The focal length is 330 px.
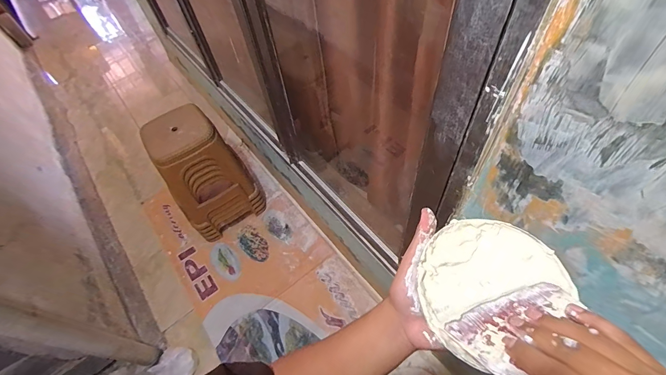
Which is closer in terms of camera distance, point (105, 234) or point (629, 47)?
point (629, 47)

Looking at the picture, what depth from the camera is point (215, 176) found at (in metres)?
1.430

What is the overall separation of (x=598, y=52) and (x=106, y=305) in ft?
5.390

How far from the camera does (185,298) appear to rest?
151.9 cm

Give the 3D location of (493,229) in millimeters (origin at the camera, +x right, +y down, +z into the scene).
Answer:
(182, 48, 371)

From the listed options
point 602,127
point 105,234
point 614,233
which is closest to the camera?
point 602,127

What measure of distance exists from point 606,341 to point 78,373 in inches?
65.26

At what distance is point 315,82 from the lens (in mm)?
1251

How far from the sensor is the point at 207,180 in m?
1.418

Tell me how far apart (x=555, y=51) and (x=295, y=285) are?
1408 mm

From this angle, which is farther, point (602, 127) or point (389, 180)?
point (389, 180)

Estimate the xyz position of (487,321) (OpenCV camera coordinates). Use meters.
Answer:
(0.142, 0.124, 0.302)

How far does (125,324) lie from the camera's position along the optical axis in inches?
52.15

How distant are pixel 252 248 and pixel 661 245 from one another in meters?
1.518

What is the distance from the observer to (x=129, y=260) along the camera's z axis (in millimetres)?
1596

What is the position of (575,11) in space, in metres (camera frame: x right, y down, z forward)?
(0.219, -0.159, 0.296)

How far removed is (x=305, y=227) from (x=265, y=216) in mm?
225

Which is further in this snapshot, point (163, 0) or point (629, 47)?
point (163, 0)

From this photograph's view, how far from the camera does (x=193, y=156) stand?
1.290 m

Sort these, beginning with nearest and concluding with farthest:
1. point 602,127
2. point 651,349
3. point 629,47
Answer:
point 629,47 < point 602,127 < point 651,349

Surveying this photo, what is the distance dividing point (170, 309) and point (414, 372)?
109.1 centimetres

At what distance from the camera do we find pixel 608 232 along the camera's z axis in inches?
15.44

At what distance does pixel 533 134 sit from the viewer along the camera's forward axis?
402 millimetres
